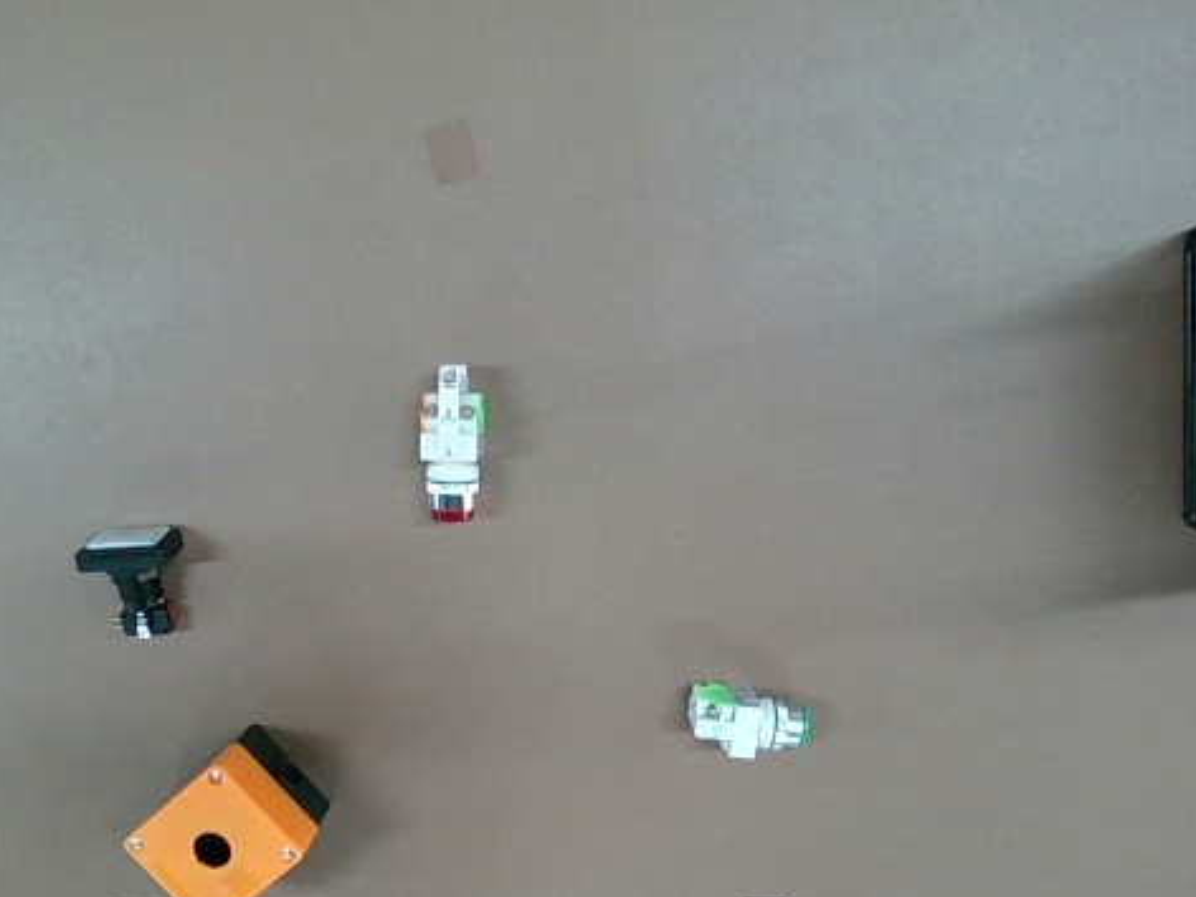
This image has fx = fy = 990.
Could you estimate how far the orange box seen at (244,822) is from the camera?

53.7 centimeters

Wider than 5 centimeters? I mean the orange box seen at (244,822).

yes

